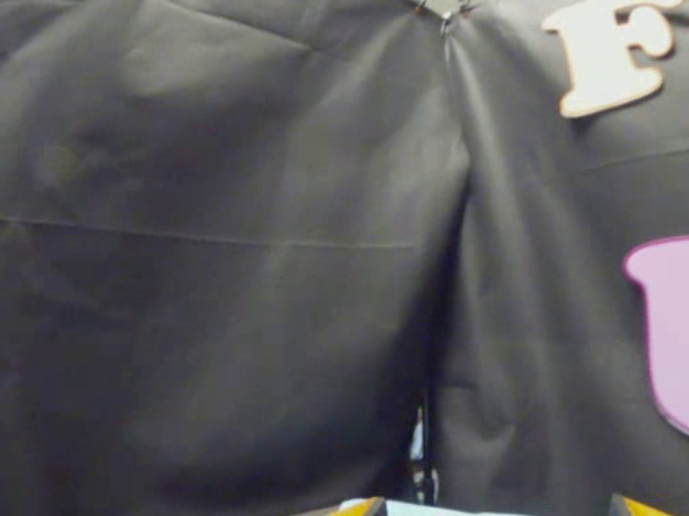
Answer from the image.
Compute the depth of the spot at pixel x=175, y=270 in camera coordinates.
45.1 cm
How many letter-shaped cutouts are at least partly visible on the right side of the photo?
Two
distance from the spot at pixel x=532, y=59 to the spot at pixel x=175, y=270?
69.8 cm
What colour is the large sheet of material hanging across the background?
Black or dark grey
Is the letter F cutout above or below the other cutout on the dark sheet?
Above
